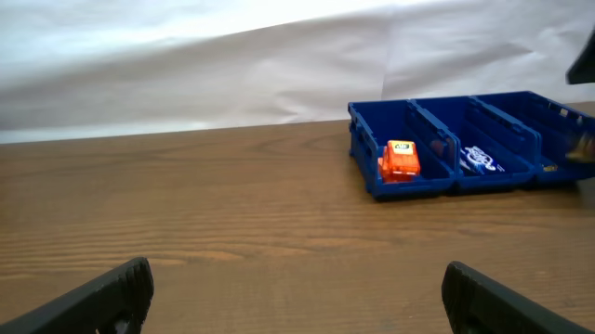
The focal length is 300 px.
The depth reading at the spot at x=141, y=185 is 461mm.
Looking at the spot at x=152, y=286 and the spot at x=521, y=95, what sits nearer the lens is the spot at x=152, y=286.
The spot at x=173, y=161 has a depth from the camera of 517mm.
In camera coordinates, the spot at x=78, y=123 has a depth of 613mm.
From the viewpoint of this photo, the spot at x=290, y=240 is 343mm away.
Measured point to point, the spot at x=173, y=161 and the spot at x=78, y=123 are 266mm apart.
